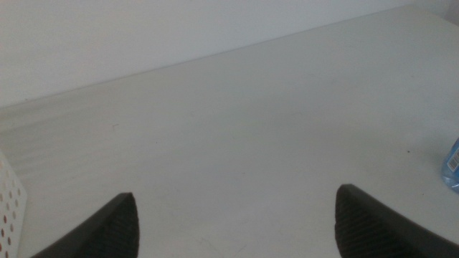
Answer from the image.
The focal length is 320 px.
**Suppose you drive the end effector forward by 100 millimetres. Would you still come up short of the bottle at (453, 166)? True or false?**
True.

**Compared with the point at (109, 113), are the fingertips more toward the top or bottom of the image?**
Bottom.

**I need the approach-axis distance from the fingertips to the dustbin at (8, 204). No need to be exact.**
~190 millimetres.

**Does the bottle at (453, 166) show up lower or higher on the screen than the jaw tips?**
Higher.

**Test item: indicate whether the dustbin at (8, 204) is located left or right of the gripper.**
Left.

